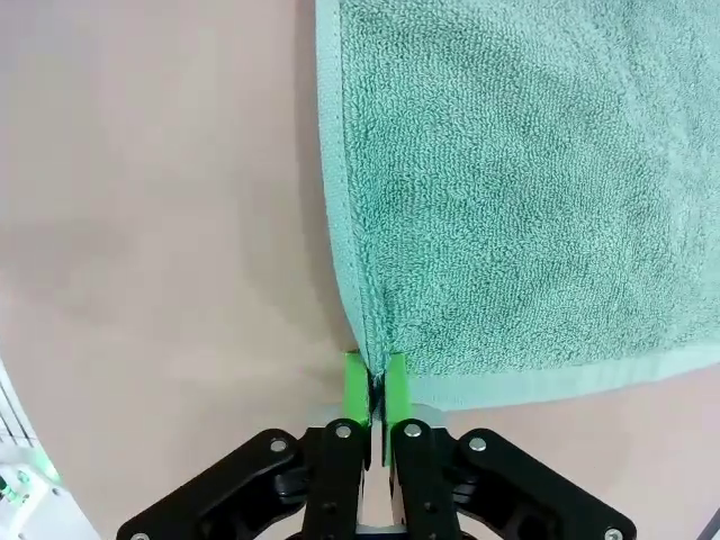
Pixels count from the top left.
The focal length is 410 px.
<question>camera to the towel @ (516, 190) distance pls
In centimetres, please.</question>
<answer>The camera is 12.8 centimetres from the towel @ (516, 190).</answer>
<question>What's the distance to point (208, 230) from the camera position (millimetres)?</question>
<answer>It's roughly 132 millimetres from the lens.</answer>
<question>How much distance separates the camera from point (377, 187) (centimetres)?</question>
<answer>Roughly 12.5 centimetres from the viewpoint.</answer>
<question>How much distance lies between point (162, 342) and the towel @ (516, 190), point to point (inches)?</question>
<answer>It's about 5.6 inches.</answer>
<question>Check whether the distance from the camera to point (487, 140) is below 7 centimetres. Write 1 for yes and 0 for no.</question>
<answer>0</answer>
